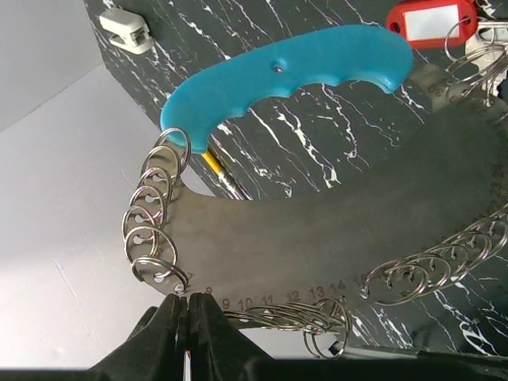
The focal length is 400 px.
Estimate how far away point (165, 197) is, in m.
0.156
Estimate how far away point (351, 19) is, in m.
0.230
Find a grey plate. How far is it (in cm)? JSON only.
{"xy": [310, 229], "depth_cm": 16.6}
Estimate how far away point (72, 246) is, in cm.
77.1
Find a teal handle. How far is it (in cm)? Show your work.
Location: (290, 71)
Opposite edges: (160, 122), (407, 44)
Span in pixels = sqrt((407 - 160)^2 + (122 - 44)^2) = 259 px
True span: about 10.4 cm
Distance from the camera = focal length * true span / span in pixels = 400 * 10.4 / 259 = 16.1 cm
